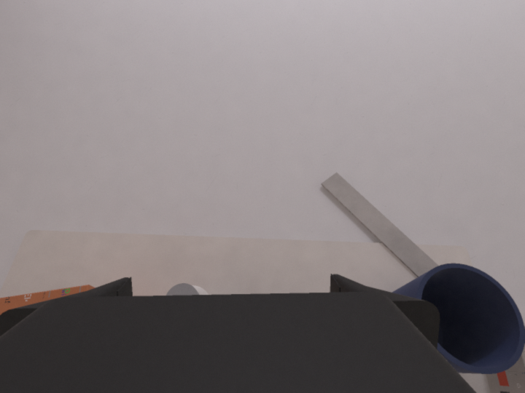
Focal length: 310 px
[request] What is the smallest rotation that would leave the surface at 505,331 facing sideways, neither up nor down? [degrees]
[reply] 0 degrees
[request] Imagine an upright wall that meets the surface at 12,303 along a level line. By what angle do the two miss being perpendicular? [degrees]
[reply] 0 degrees
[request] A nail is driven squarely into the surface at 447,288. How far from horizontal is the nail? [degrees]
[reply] 0 degrees
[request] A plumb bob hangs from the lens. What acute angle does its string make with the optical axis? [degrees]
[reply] 29 degrees
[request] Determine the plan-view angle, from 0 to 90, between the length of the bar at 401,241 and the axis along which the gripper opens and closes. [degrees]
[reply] 53 degrees
